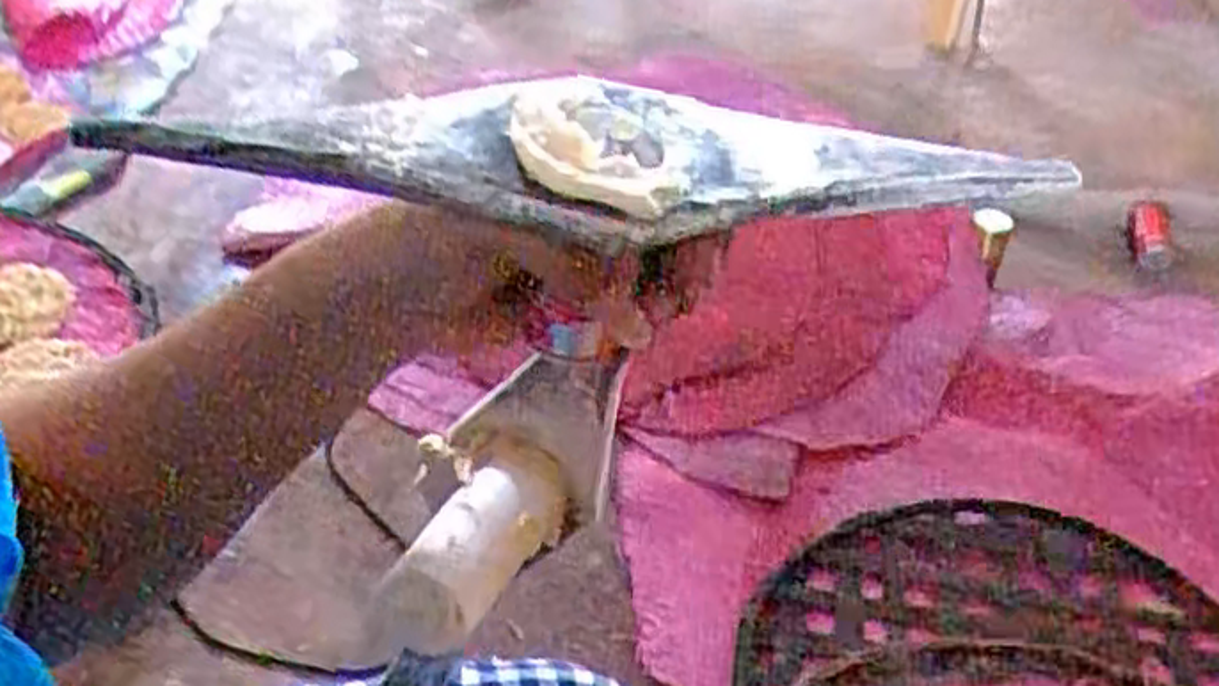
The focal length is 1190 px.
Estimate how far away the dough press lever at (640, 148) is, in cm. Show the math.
Endpoints: (72, 129), (1081, 179)
True size: about 29.1 cm
Size in pixels = sqrt((1081 - 72)^2 + (179 - 129)^2) = 1010 px
Distance = focal length * true size / size in pixels = 1190 * 29.1 / 1010 = 34.3 cm
